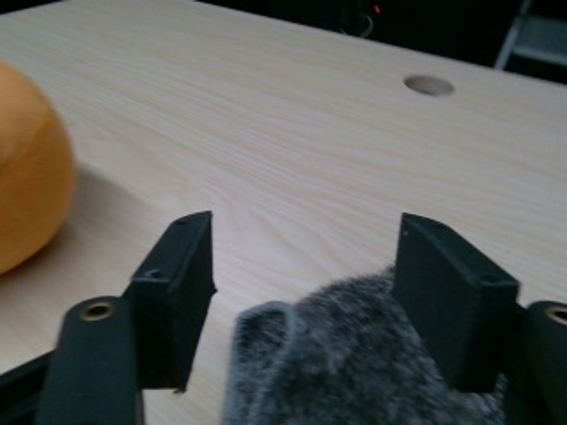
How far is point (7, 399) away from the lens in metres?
0.058

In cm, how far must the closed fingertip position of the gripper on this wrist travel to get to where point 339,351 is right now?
5.8

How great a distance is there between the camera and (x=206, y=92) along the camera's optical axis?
36.2cm

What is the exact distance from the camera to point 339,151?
29.8 centimetres

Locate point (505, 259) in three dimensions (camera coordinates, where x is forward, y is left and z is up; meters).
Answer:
(0.222, -0.125, -0.027)

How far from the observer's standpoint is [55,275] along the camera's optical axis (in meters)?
0.198

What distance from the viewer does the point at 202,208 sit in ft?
0.796

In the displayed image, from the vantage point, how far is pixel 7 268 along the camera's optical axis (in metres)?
0.180

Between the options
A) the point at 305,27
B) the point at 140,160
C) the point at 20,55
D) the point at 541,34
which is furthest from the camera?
the point at 541,34

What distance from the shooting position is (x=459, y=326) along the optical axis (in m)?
0.076

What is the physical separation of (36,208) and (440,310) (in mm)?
173

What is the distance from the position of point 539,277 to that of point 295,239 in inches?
5.29

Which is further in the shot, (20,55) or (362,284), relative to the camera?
(20,55)

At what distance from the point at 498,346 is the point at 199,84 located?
361 millimetres

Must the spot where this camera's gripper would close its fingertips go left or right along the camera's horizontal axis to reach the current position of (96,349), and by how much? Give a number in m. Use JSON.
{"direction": "left", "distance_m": 0.032}

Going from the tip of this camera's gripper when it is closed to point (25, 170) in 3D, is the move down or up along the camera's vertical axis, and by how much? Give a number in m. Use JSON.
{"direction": "up", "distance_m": 0.025}

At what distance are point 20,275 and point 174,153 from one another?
131 mm

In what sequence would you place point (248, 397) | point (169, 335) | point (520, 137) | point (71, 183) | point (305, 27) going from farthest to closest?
1. point (305, 27)
2. point (520, 137)
3. point (71, 183)
4. point (248, 397)
5. point (169, 335)

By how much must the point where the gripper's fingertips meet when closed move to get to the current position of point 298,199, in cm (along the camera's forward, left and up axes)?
(14.0, -0.6, 1.5)

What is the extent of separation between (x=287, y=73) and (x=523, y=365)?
38.0 centimetres

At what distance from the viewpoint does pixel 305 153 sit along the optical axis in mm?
293

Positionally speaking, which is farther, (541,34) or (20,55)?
(541,34)

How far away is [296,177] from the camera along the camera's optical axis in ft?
0.886

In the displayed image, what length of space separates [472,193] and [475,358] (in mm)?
216

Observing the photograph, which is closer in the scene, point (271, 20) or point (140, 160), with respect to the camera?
point (140, 160)

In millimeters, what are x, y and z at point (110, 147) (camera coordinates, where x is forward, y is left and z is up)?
(287, 132, 49)

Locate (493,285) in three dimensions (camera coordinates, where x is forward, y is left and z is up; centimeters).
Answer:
(7.0, -3.7, -1.3)
